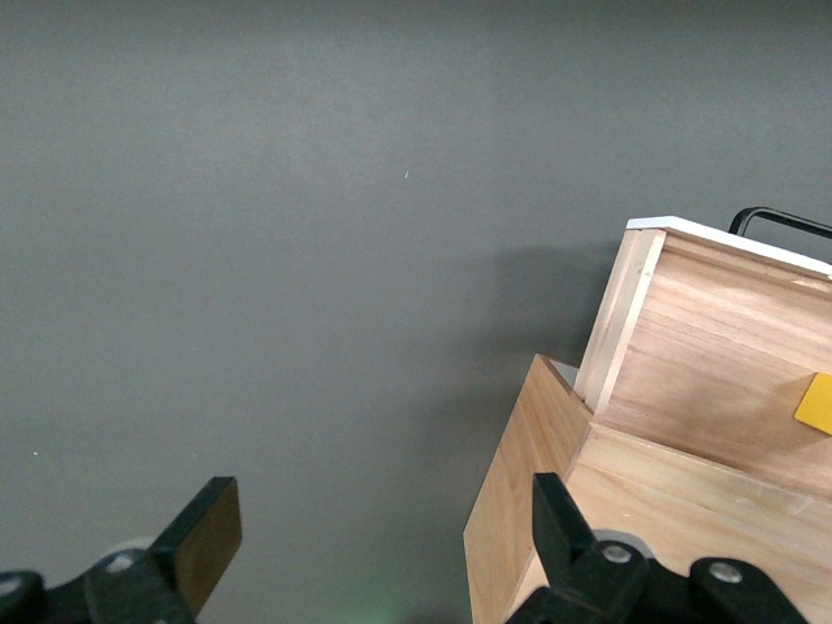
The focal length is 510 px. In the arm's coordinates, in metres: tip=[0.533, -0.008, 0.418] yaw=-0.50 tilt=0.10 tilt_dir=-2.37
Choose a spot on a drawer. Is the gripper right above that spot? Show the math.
Drawer: at (701, 351)
Spot straight below the gripper: (422, 302)
Error right in the image ≈ 0.262 m
Error up in the image ≈ -0.031 m
Image right, in the arm's axes = (cos(yaw), sin(yaw)) = (cos(-0.50), sin(-0.50)) = (0.878, -0.479)
Image up, in the arm's axes = (-sin(yaw), cos(yaw)) = (0.479, 0.878)
Move = error right * image right + error up * image up = 0.262 * (0.878, -0.479) + (-0.031) * (0.479, 0.878) = (0.215, -0.153) m
Goal = tip + move = (0.533, -0.008) + (0.215, -0.153) = (0.748, -0.161) m
Length of the move = sqrt(0.215^2 + (-0.153)^2) = 0.264 m
Lined up (within 0.02 m)? 0.264 >= 0.02, so no
